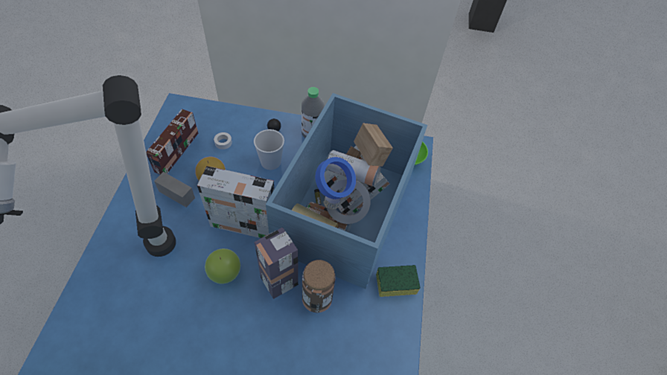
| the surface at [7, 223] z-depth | 1.9 m |
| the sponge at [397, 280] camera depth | 1.1 m |
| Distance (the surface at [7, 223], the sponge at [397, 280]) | 1.7 m |
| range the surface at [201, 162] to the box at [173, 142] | 0.1 m |
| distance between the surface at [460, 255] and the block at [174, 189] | 1.3 m |
